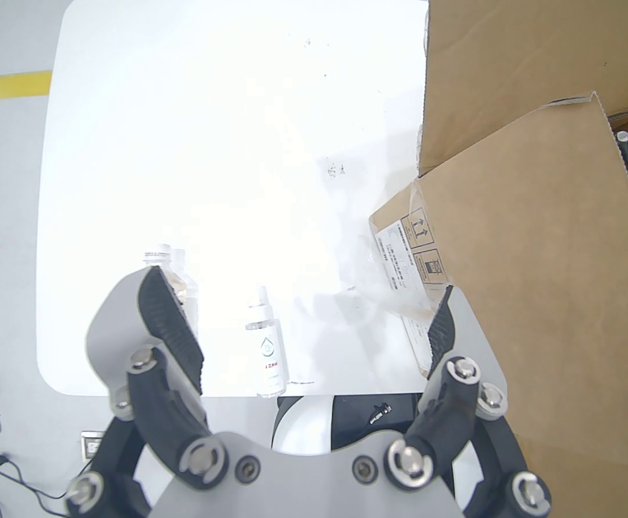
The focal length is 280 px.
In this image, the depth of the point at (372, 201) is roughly 0.40 m.
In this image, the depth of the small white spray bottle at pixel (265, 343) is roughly 0.33 m.
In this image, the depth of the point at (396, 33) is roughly 0.42 m.
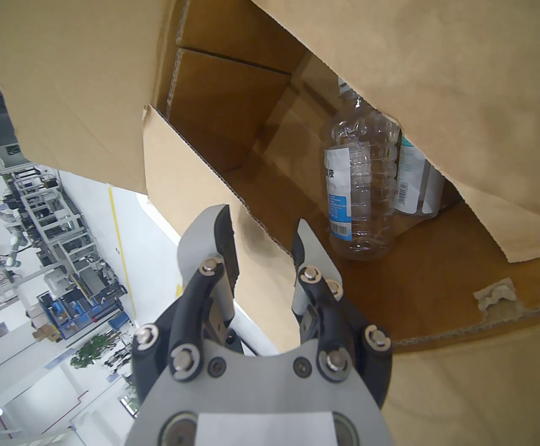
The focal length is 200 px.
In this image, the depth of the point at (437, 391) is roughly 0.10 m.
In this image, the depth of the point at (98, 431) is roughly 3.80 m.
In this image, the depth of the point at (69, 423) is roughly 3.62 m.
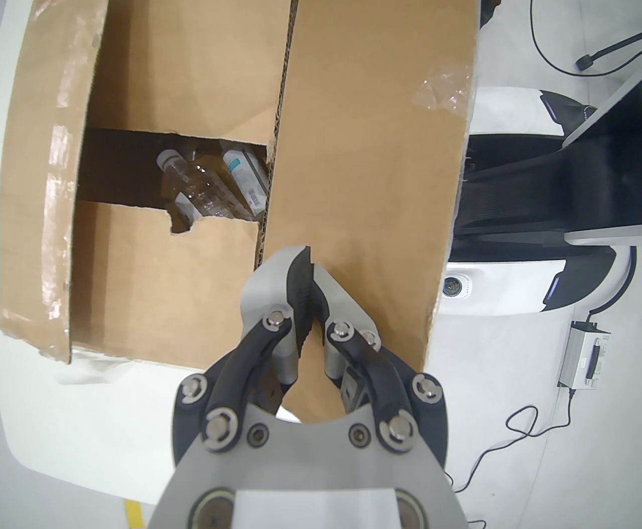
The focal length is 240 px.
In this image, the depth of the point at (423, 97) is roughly 0.14 m.
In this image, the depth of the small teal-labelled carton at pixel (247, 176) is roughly 0.29 m.
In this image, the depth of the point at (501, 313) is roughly 0.59 m.
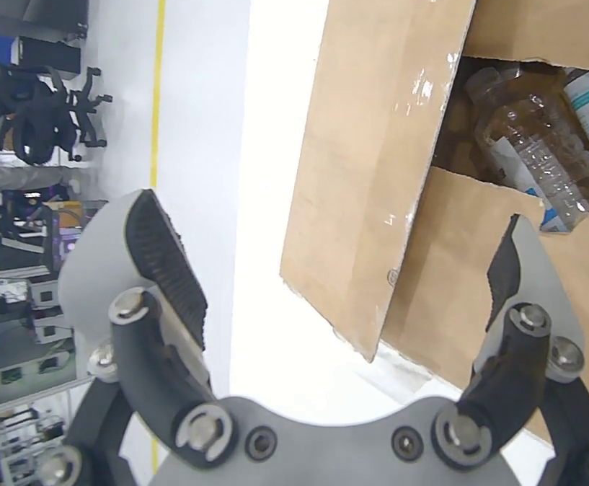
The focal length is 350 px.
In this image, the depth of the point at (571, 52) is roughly 0.15 m.
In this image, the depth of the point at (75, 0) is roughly 2.74 m.
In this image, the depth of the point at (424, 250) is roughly 0.20 m.
